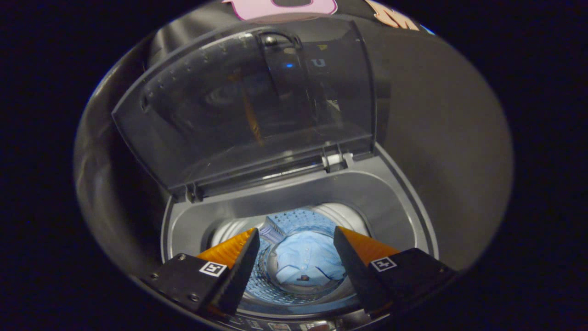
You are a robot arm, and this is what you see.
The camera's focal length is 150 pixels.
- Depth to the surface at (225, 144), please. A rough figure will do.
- 158 millimetres.
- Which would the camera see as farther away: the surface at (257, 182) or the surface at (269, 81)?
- The surface at (257, 182).
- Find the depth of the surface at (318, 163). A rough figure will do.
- 189 millimetres.
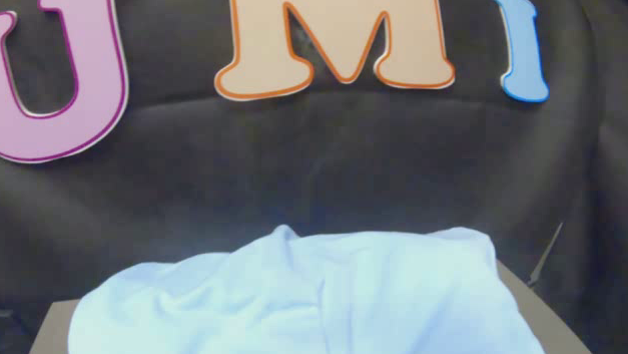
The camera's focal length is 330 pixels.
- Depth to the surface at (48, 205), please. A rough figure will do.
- 341 millimetres.
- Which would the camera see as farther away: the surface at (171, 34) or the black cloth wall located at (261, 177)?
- The black cloth wall located at (261, 177).
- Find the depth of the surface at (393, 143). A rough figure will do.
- 440 millimetres.
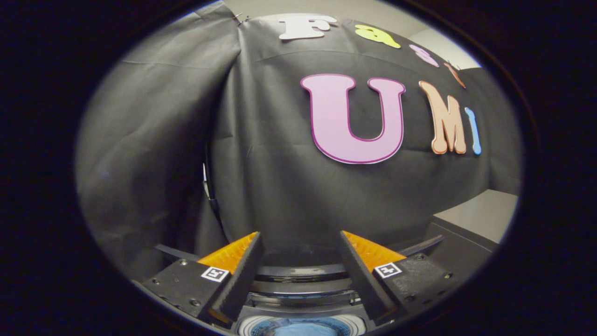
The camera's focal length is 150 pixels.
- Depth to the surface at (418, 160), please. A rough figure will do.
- 325 millimetres.
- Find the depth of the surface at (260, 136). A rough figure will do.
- 340 millimetres.
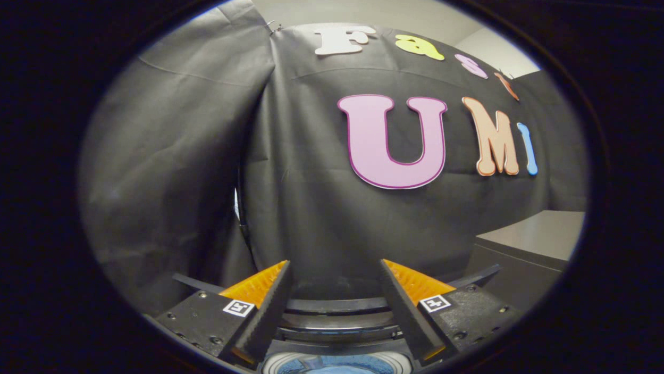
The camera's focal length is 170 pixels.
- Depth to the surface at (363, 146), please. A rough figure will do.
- 360 millimetres.
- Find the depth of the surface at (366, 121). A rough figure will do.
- 358 millimetres.
